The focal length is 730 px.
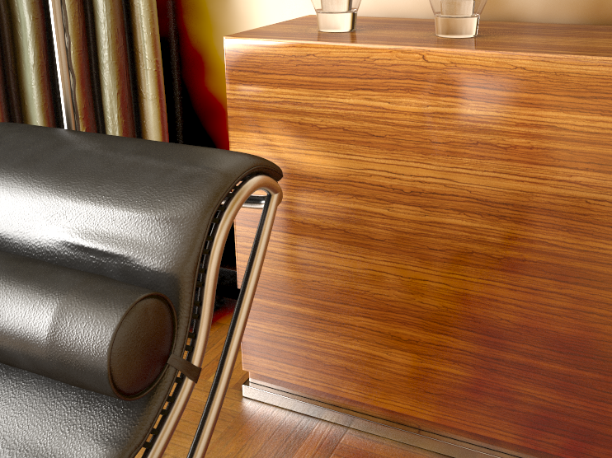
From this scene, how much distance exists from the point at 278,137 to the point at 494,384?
675 mm

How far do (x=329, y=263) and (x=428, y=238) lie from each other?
0.79ft

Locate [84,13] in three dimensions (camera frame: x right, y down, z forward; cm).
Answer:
(-56, -54, 180)

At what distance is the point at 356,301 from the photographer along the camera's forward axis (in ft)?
5.25

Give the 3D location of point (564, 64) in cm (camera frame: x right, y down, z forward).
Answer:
(45, -28, 122)

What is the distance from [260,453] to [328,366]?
0.24 meters

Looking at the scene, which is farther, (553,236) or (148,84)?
(148,84)

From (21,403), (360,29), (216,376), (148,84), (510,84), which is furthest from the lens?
(148,84)

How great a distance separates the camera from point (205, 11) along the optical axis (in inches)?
79.2

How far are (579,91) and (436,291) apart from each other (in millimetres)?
498

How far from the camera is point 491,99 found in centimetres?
130

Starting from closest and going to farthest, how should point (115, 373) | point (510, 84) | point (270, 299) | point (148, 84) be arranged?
point (115, 373) → point (510, 84) → point (270, 299) → point (148, 84)

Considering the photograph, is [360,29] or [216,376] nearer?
[216,376]

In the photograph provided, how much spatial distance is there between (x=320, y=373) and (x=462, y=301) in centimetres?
41

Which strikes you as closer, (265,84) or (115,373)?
(115,373)

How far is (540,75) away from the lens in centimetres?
125

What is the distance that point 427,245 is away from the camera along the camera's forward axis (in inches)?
57.9

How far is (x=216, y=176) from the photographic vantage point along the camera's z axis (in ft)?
3.31

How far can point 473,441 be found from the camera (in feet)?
5.35

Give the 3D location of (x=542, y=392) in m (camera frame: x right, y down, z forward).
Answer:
(0.47, 0.32, 1.48)

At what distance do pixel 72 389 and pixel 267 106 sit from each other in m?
0.75

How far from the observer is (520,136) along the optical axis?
1.30 metres

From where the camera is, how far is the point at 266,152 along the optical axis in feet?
5.13
